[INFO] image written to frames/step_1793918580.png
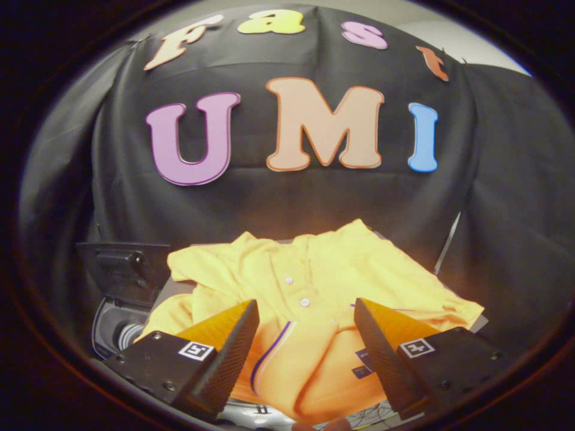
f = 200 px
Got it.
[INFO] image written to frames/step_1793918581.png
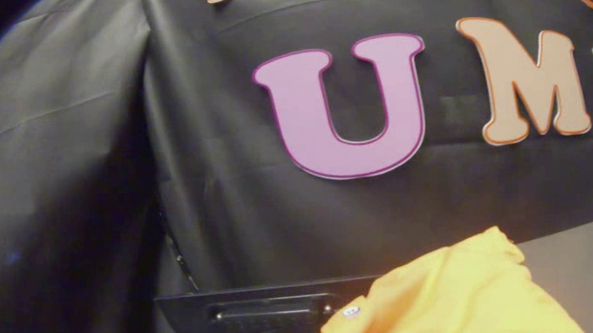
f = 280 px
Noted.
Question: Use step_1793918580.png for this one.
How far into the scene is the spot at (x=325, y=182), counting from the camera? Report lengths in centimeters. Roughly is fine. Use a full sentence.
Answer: From the lens, the spot at (x=325, y=182) is about 55 centimeters away.

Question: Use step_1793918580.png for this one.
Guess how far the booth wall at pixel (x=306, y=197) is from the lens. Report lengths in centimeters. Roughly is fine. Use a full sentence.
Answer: The booth wall at pixel (x=306, y=197) is at a depth of 56 centimeters.

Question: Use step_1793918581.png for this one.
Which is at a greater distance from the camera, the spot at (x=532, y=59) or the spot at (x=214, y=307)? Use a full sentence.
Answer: Of the pair the spot at (x=532, y=59) and the spot at (x=214, y=307), the one farther out is the spot at (x=532, y=59).

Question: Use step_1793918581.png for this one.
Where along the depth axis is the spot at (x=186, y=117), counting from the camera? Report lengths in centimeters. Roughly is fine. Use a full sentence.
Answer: The picture puts the spot at (x=186, y=117) at a depth of 53 centimeters.

